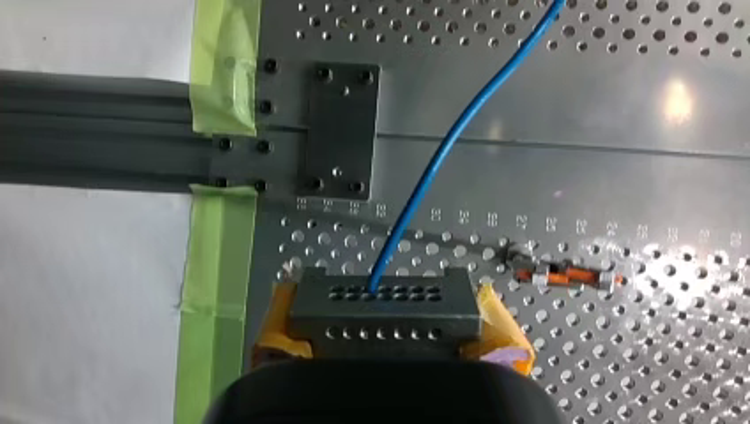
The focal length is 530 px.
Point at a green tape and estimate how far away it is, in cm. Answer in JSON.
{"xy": [221, 221], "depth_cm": 40.2}
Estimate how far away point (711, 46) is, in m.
0.359
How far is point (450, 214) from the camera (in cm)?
38.1
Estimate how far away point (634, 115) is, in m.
0.366
